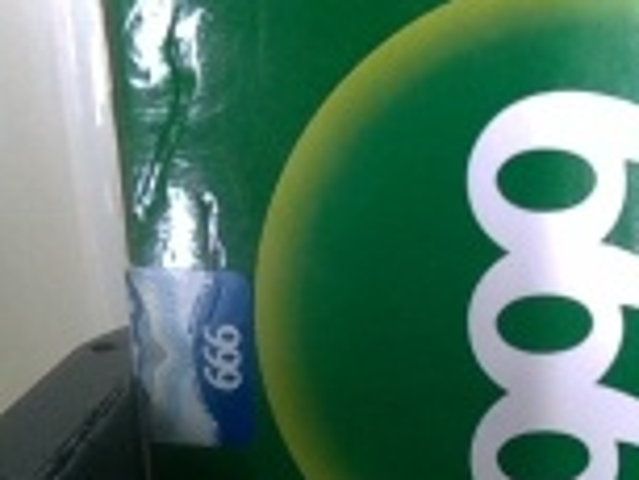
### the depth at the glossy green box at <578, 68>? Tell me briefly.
2.4 inches.

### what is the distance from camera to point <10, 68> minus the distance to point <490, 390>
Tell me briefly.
4.4 inches behind.

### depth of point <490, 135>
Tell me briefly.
That's 2.4 inches.

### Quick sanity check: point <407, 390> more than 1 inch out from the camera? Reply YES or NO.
YES

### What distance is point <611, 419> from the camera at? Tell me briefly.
It's 2.5 inches away.

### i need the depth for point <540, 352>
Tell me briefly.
Estimated at 2.5 inches.

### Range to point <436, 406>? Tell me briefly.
I'd estimate 2.5 inches.

